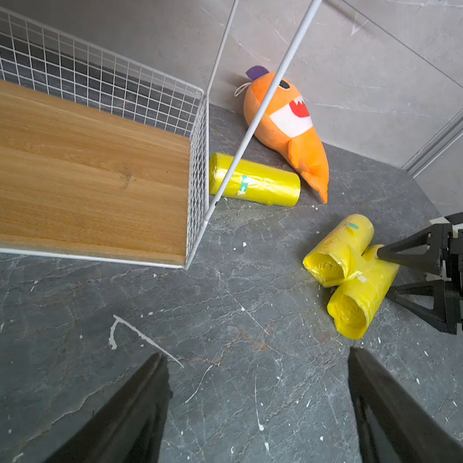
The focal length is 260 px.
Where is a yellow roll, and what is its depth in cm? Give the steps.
Location: (333, 261)
Edge pixels: (328, 234), (362, 269)
Span in pixels = sqrt((362 - 328)^2 + (269 - 234)^2) = 49 px
Real span ≈ 5.8 cm
Distance = focal length * real span / span in pixels = 260 * 5.8 / 49 = 30.8 cm
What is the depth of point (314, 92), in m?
0.557
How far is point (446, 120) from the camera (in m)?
0.716
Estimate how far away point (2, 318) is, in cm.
18.0
